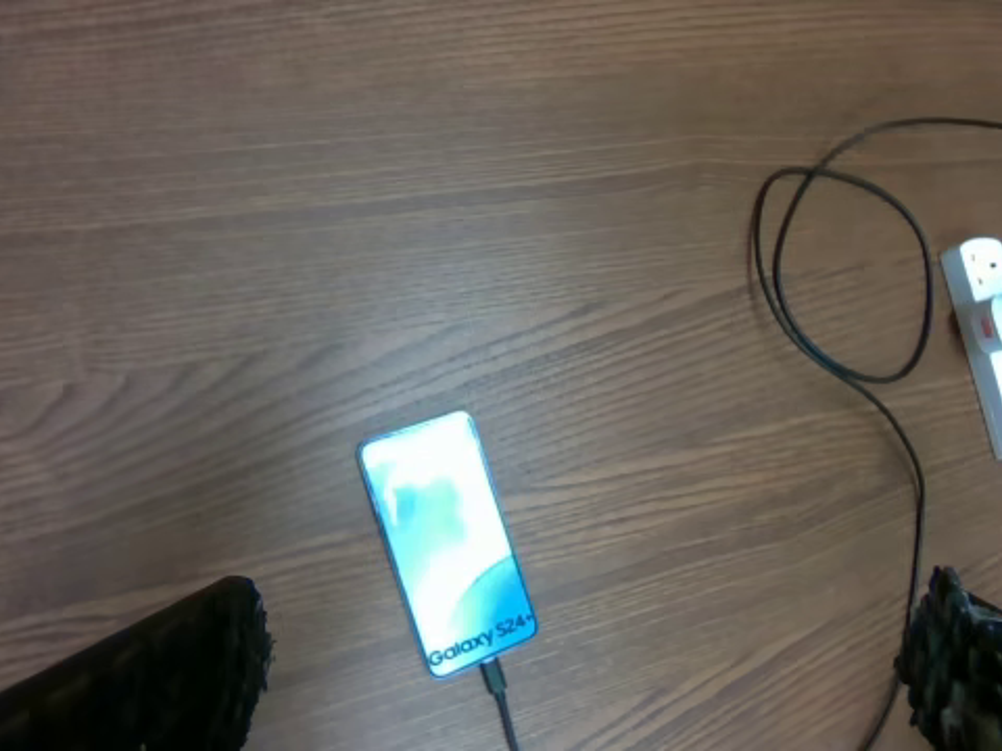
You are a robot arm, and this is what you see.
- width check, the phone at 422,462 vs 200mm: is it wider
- No.
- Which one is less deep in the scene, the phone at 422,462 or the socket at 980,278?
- The phone, it seems.
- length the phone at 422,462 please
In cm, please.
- around 15.7cm
